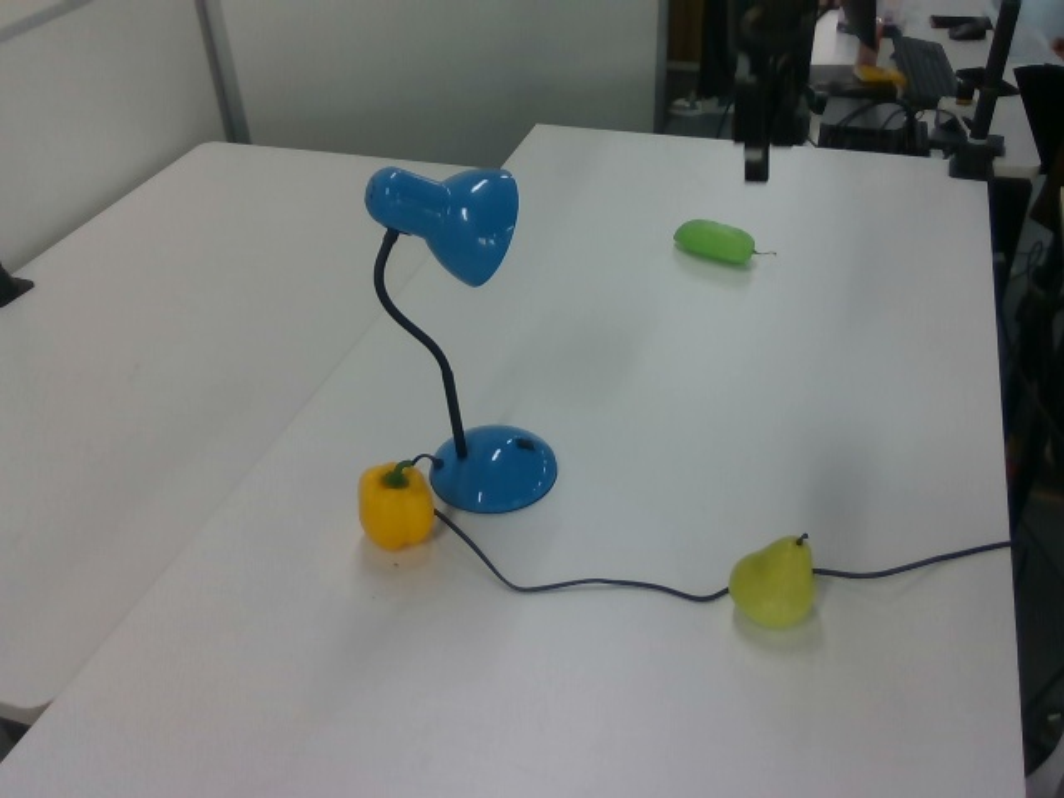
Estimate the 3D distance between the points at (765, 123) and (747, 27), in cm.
8.5
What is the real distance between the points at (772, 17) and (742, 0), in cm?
3.4
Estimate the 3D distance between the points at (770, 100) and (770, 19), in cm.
7.4
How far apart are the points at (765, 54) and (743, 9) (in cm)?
4.3
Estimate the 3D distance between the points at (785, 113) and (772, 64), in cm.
10.3
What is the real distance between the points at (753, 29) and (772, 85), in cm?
5.3
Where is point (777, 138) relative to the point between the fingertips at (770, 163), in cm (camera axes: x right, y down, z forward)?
1.3, -3.2, 2.8
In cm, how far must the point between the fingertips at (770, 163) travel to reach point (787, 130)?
4.7
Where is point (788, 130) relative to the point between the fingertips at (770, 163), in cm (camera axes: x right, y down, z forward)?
2.2, -3.7, 1.9
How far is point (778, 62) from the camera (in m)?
0.92
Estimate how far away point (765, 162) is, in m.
0.94
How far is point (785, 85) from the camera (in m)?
0.92
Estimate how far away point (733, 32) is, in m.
0.91
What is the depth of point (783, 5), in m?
0.87
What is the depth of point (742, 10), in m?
0.89
